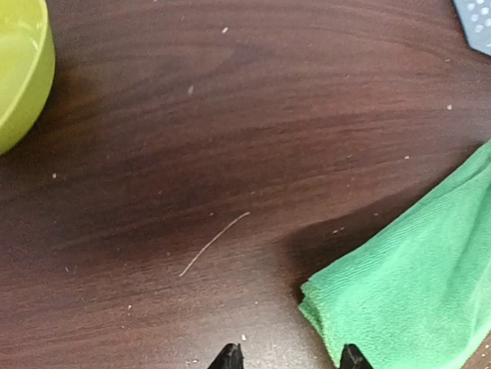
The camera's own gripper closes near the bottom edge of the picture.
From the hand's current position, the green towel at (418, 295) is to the right.
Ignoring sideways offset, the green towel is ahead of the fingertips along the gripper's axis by 81mm.
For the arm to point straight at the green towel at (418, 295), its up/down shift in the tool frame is 47mm down.
